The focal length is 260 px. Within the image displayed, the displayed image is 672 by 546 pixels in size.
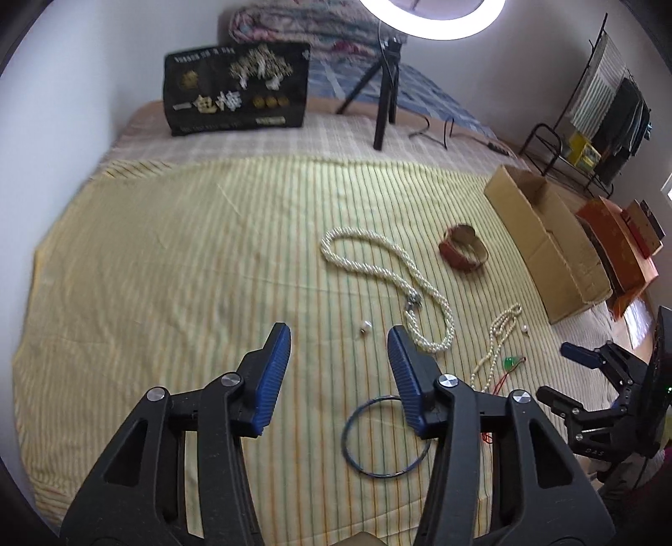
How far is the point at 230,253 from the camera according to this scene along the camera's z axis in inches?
8.94

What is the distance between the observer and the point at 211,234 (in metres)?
0.234

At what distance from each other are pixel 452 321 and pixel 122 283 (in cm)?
31.8

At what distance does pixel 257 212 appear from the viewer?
0.859 feet

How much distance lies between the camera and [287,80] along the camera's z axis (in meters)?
0.323

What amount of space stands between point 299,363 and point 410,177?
0.294 m

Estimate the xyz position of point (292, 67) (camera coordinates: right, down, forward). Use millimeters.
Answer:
(-68, -306, 312)

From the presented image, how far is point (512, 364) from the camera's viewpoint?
215 millimetres

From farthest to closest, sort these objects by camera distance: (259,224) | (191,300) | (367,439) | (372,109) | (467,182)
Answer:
(372,109)
(467,182)
(259,224)
(191,300)
(367,439)

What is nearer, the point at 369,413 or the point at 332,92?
the point at 369,413

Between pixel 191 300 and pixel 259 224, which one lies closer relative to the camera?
pixel 191 300

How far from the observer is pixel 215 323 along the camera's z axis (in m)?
0.190

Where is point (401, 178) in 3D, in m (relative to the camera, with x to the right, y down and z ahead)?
(0.091, -0.123, 0.346)

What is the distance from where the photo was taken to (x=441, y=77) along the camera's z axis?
4.222 feet

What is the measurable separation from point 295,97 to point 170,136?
0.218 meters

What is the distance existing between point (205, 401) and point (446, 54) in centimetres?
191.3

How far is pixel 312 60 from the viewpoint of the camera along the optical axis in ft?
2.619

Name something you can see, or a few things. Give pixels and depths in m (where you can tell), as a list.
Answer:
- striped sheet (167, 261): 0.207 m
- clothes rack (608, 97)
- tripod (384, 84): 0.343 m
- loose pearl (366, 325): 0.211 m
- ring light (432, 16)
